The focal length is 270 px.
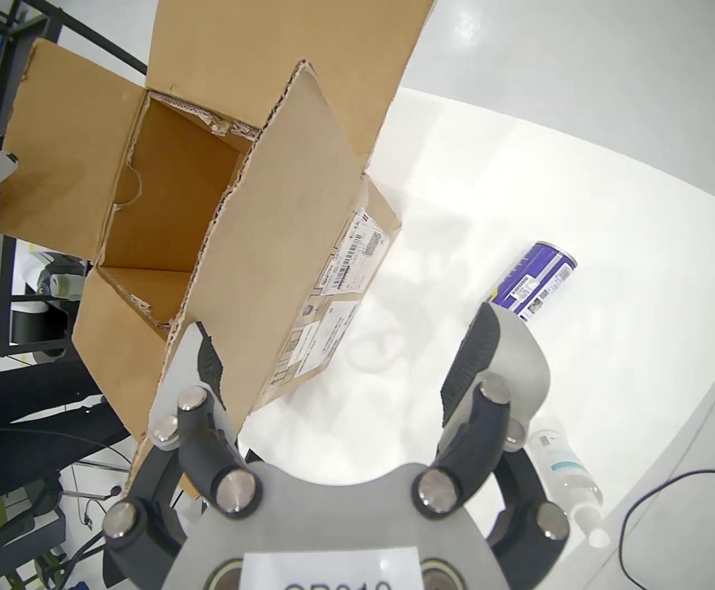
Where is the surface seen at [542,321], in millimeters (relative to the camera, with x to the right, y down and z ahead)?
(216, 31, 297)

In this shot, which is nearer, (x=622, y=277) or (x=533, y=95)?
(x=622, y=277)

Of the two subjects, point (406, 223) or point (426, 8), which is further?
point (406, 223)

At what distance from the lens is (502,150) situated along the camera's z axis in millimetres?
303

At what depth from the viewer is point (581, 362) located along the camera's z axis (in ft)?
0.932

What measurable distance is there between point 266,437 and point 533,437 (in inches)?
14.96

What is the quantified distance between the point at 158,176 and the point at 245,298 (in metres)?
0.331

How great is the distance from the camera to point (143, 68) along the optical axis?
0.620 m

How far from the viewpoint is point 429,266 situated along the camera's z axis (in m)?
0.338

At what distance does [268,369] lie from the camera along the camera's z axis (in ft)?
0.739

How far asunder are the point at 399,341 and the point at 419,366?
4.1cm

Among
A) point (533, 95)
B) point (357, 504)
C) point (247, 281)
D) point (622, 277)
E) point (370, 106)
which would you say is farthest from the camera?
point (533, 95)

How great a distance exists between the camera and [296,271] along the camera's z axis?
0.614 feet

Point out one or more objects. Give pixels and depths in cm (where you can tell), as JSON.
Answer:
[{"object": "purple can", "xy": [537, 276], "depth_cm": 26.0}, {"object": "clear bottle", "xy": [563, 465]}]

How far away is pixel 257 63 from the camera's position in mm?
225

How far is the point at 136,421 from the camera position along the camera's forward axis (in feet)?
0.994

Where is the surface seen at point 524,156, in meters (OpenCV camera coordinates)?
(0.199, -0.159, 0.295)

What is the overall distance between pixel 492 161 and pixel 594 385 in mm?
276
